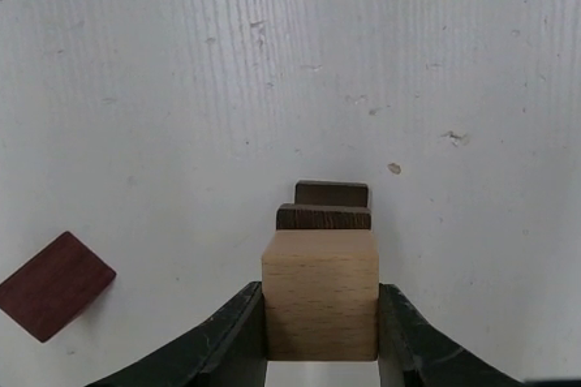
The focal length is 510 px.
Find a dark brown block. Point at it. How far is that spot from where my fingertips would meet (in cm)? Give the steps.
Where the fingertips would meet: pixel (321, 294), depth ≈ 14.9 cm
Dark brown block: pixel (64, 278), depth ≈ 21.7 cm
Forward = object depth - fingertip depth = 21.7 - 14.9 = 6.8 cm
Right of the fingertips ≈ -11.3 cm
Down from the fingertips ≈ 0.0 cm
Distance = sqrt(forward^2 + right^2 + down^2) = sqrt(6.8^2 + (-11.3)^2 + 0.0^2) = 13.2 cm
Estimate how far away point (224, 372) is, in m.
0.092
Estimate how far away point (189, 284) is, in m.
0.227
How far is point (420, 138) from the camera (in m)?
0.207
